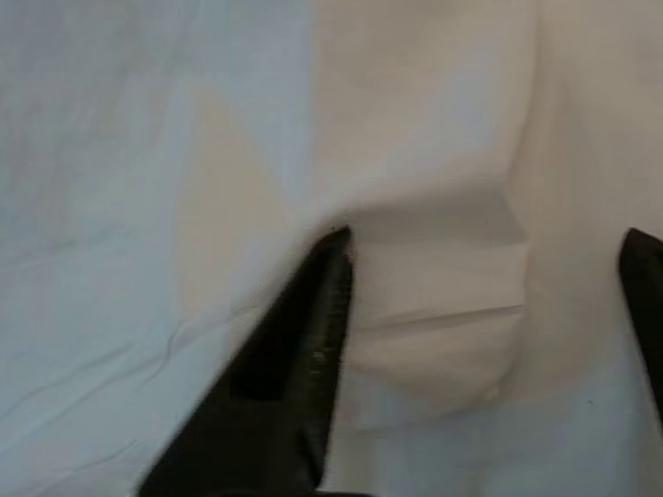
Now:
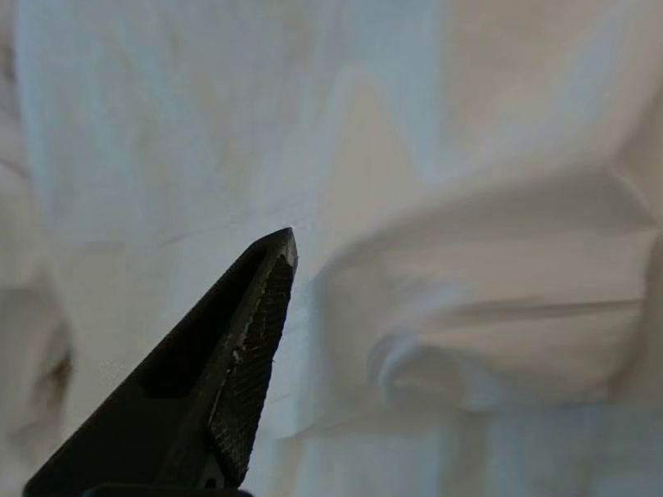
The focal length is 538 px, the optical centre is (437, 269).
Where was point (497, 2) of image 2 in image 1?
[363, 24]
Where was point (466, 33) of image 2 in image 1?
[333, 51]
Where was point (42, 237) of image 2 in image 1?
out of view
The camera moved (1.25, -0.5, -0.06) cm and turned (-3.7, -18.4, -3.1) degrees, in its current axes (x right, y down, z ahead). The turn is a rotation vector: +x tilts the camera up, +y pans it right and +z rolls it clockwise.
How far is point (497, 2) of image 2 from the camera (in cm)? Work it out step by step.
Same point in image 1: (363, 24)
Lens distortion: small
Without the rotation = (363, 24) rotated by (3.7, 18.4, 3.1) degrees = (553, -22)
Disparity in x = 553 - 497 = 56 px
Pixels from centre = 553 - 437 = 116 px
Depth = (focal length * move right - pixels from centre * move ahead) / disparity = (538 * 1.25 - 116 * (-0.06)) / 56 = (672.5 - (-6.96)) / 56 = 679.46 / 56 = 12.1 cm
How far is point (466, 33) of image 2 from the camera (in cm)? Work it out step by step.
Same point in image 1: (333, 51)
Lens distortion: small
Without the rotation = (333, 51) rotated by (3.7, 18.4, 3.1) degrees = (520, 10)
Disparity in x = 520 - 466 = 54 px
Pixels from centre = 520 - 437 = 83 px
Depth = (focal length * move right - pixels from centre * move ahead) / disparity = (538 * 1.25 - 83 * (-0.06)) / 54 = (672.5 - (-4.98)) / 54 = 677.48 / 54 = 12.5 cm
